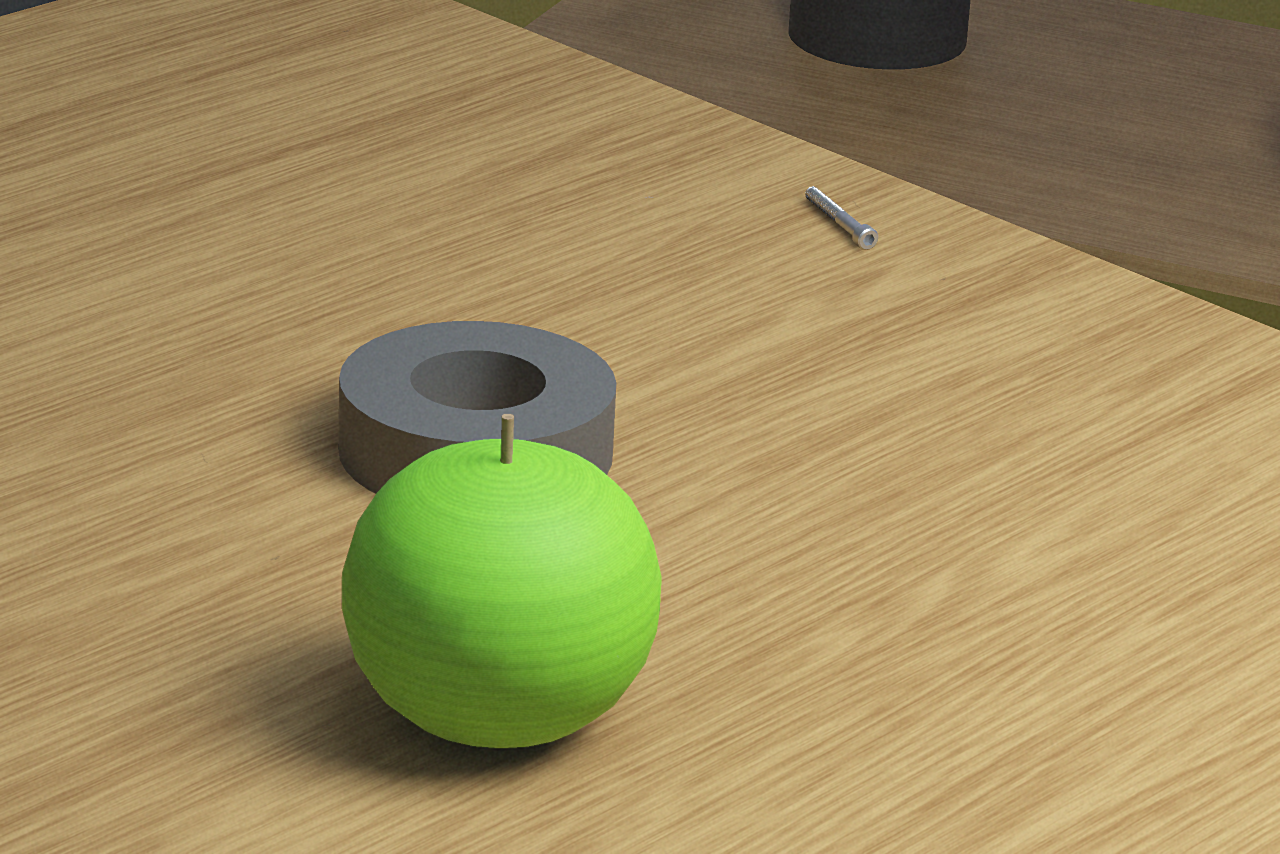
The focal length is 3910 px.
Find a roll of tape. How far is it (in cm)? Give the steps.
Pixel: (469, 395)
Endpoints: (339, 413), (615, 390)
Apparent size = sqrt((615 - 339)**2 + (413 - 390)**2) = 277 px
Real size ~ 6.5 cm
Depth = focal length * real size / apparent size = 3910 * 6.5 / 277 = 91.8 cm
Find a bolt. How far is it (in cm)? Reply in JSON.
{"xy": [842, 218], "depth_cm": 105.2}
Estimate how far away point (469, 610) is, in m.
0.77
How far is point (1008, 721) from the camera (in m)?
0.83
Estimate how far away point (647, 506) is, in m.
0.91
